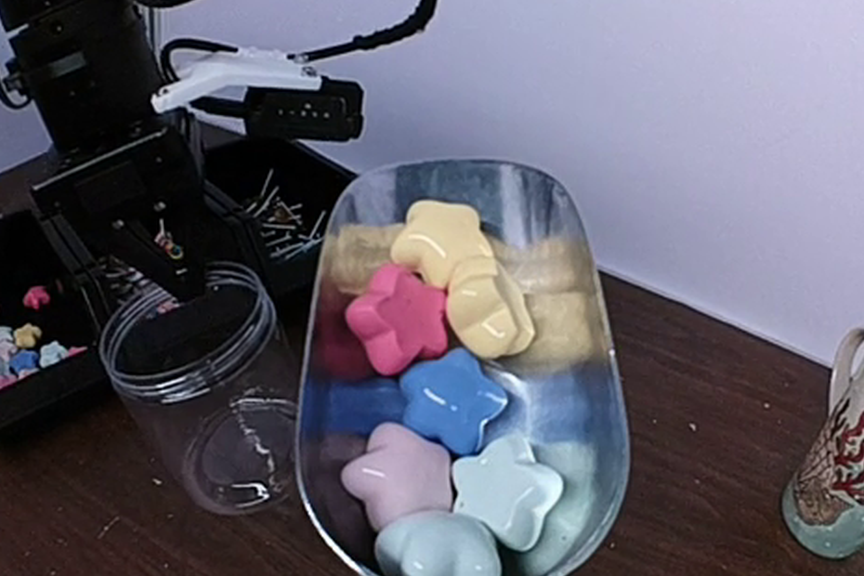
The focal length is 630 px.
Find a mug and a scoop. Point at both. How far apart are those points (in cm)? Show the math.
Mug: at (838, 504), depth ≈ 33.8 cm
Scoop: at (562, 383), depth ≈ 13.0 cm
Difference across the image ≈ 25.0 cm
Depth difference = 33.8 - 13.0 = 20.8 cm
Distance = sqrt(difference across the image^2 + depth difference^2) = sqrt(25.0^2 + 20.8^2) = 32.5 cm
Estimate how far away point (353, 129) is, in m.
0.278
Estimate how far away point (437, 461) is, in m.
0.122
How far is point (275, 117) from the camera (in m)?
0.263
